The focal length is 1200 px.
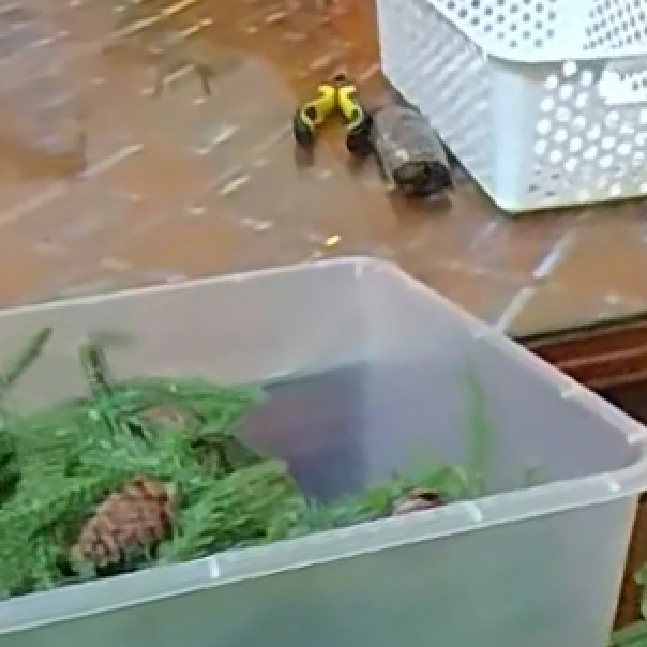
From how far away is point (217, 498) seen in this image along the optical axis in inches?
16.06

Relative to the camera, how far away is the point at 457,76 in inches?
38.20

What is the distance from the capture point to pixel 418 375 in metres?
0.658

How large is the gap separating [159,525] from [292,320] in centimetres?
25.3

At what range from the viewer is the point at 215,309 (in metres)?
0.629

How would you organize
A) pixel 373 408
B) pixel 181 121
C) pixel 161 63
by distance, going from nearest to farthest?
pixel 373 408 → pixel 181 121 → pixel 161 63

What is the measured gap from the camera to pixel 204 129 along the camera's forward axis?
3.111ft

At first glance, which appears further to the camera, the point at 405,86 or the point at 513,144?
the point at 405,86

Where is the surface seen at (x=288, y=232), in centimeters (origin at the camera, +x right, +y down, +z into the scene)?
(-2.3, -6.0, 78.6)

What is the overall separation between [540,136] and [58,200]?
0.335 metres

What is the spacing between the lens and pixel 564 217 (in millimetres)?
793

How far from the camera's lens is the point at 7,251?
0.762m

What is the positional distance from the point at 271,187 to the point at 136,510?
48.3cm

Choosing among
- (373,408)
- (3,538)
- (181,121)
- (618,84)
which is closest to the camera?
(3,538)

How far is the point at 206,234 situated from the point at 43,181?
0.160 m

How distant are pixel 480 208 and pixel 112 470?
0.442 m

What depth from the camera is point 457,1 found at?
1026 mm

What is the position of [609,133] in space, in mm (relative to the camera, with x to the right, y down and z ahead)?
(184, -122, 761)

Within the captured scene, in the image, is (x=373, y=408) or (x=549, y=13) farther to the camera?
(x=549, y=13)

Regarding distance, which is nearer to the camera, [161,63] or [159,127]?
[159,127]

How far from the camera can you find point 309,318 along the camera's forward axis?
63.8 centimetres

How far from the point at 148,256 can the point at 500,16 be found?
44.5 cm

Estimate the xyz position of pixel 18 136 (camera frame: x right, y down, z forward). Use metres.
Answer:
(-0.250, -0.154, 0.980)
